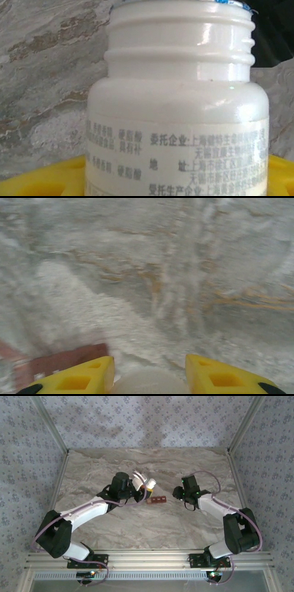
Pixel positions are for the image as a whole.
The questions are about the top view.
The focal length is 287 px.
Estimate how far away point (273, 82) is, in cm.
34.2
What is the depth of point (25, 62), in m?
0.333
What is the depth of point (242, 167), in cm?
5.7
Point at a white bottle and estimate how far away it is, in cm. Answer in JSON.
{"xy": [179, 74], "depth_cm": 5.8}
